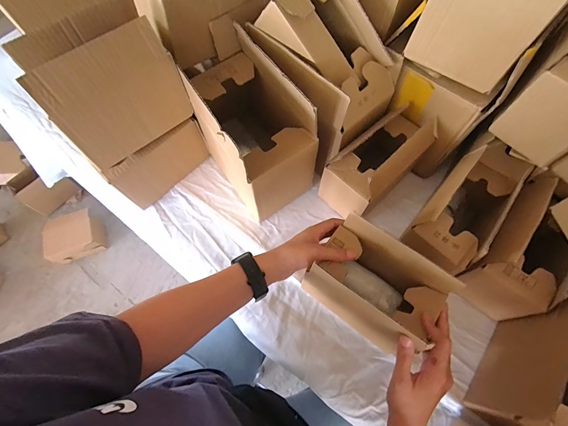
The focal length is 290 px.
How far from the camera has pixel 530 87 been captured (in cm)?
38.2

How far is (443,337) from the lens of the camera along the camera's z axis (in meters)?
0.362

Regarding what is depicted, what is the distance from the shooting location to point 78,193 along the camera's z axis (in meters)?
1.265

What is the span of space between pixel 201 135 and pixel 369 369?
1.648ft

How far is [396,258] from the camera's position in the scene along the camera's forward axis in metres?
0.418

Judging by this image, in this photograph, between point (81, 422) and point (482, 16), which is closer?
point (81, 422)

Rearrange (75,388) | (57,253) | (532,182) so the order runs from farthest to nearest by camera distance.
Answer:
(57,253), (532,182), (75,388)

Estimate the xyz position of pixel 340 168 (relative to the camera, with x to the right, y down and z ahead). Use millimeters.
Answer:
(93, -73, 482)

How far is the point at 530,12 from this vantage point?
32.7 cm

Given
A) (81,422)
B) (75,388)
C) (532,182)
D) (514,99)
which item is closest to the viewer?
(81,422)

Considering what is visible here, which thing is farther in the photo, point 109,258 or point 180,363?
point 109,258

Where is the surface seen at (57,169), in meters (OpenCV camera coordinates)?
(-0.835, -0.159, 1.085)

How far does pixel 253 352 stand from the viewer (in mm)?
607

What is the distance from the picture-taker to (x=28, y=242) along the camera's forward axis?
4.079 ft

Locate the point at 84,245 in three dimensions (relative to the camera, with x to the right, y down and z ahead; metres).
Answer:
(-0.744, 0.120, 1.097)

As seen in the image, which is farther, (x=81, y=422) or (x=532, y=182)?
(x=532, y=182)

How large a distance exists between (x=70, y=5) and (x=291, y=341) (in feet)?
2.252

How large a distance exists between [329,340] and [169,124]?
1.474ft

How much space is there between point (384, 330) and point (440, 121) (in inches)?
13.61

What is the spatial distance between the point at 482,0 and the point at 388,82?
0.153 meters

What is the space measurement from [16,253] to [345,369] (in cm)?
141.5

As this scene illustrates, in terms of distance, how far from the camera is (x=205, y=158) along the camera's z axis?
0.623m

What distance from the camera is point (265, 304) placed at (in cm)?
51.1
